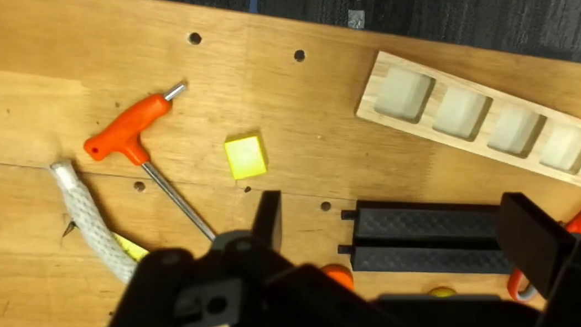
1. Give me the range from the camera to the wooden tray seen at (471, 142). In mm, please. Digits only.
325
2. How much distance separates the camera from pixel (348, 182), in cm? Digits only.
35.0
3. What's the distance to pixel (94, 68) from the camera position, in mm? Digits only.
317
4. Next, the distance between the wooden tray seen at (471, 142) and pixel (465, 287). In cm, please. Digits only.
15.7
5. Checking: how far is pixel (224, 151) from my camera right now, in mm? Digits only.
339
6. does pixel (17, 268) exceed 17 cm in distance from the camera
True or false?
true
